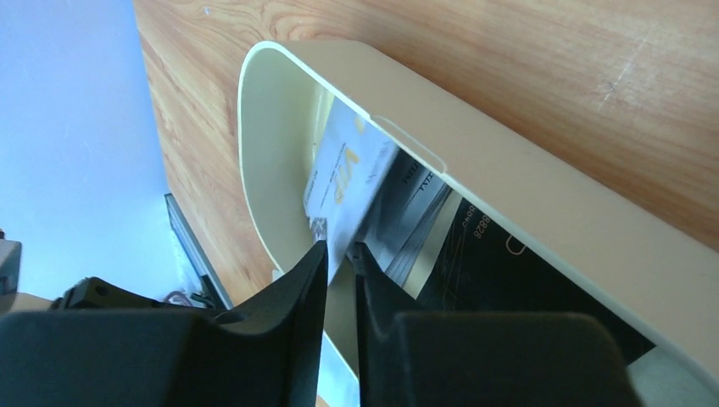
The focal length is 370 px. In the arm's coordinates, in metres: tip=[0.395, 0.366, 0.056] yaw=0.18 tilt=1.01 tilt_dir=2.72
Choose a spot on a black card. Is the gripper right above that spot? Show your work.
Black card: pixel (490, 275)
Spot straight below the gripper: (341, 249)
Error right in the image ≈ 0.055 m
Error up in the image ≈ 0.008 m (as if seen from straight overhead; perspective puts the point's pixel below the landing spot)
Image right, in the arm's axes = (cos(yaw), sin(yaw)) = (cos(0.18), sin(0.18)) = (0.984, 0.179)
Image up, in the arm's axes = (-sin(yaw), cos(yaw)) = (-0.179, 0.984)
Move = error right × image right + error up × image up = 0.055 × (0.984, 0.179) + 0.008 × (-0.179, 0.984) = (0.053, 0.018) m
New position = tip + move = (0.395, 0.366) + (0.053, 0.018) = (0.448, 0.384) m
Length of the move = √(0.053² + 0.018²) = 0.056 m
Lined up (within 0.02 m)? 0.056 ≥ 0.02, so no
